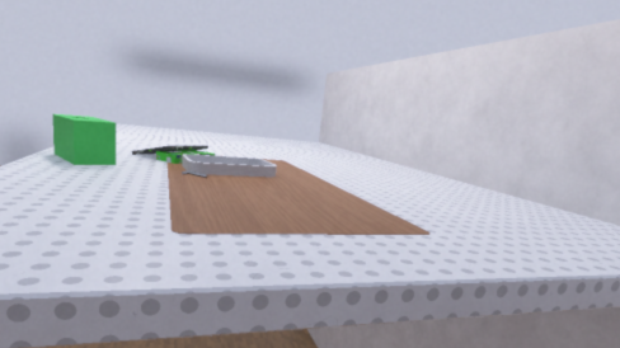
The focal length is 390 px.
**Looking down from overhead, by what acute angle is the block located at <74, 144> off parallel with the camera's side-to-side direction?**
Around 45 degrees.

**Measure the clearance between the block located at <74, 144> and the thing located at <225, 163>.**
Around 9.3 centimetres.

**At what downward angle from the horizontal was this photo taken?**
Around 8 degrees.

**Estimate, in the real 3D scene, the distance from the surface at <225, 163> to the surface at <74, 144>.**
Around 22.2 centimetres.

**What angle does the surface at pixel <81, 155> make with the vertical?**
Around 0 degrees.

